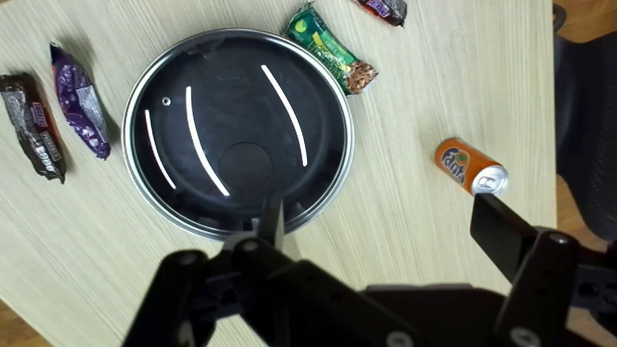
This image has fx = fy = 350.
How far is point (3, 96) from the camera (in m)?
0.405
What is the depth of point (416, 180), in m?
0.579
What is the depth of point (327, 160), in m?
0.514
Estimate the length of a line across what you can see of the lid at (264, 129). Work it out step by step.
Physical size ≈ 27.6 cm
Edges: (125, 144), (350, 120)
Size in pixels = √((350 - 125)² + (144 - 120)²) = 226 px
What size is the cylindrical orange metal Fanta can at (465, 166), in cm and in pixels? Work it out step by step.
Physical size ≈ 11.6 cm
Edges: (437, 148), (503, 190)
Size in pixels = √((503 - 437)² + (190 - 148)²) = 78 px
